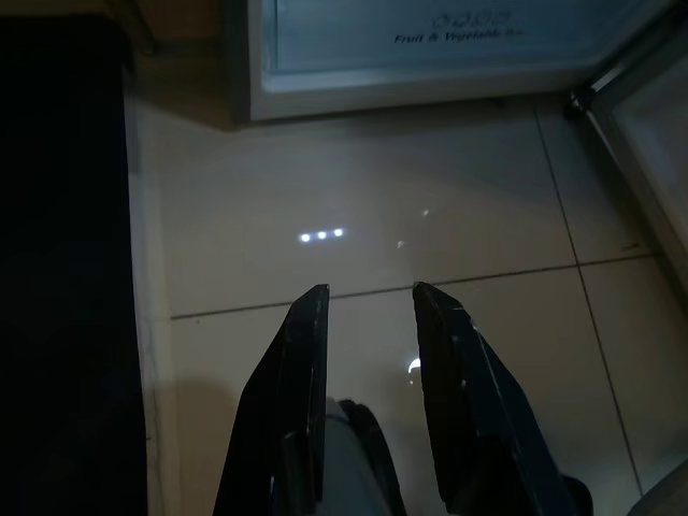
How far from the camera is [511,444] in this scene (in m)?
0.065

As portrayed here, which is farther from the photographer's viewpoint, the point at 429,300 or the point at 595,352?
the point at 595,352

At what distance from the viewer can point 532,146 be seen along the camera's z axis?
0.663 m

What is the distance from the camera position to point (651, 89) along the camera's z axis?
1.804 feet

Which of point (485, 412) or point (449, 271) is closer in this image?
point (485, 412)

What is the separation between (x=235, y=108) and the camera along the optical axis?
0.524 m

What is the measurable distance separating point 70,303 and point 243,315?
188 millimetres

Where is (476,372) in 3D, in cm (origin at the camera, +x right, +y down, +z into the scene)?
(2.2, 2.0, 7.5)

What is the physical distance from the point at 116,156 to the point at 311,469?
0.562 meters

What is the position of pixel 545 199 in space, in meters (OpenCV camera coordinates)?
(0.289, -0.083, 0.644)

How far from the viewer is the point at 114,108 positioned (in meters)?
0.544

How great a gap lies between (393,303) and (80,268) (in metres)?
0.371

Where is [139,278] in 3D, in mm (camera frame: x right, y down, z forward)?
(-243, 27, 508)

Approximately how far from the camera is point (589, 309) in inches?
24.09

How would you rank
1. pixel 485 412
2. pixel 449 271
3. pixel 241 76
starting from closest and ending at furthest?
pixel 485 412 < pixel 241 76 < pixel 449 271

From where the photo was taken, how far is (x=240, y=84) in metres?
0.482

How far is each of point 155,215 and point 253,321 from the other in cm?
17.6

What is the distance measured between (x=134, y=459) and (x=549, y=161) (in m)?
0.670

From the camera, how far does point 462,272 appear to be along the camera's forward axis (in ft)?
1.938

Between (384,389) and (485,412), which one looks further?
(384,389)

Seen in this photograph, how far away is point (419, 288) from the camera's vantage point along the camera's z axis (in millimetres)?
111

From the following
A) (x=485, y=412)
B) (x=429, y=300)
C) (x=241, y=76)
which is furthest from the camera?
(x=241, y=76)
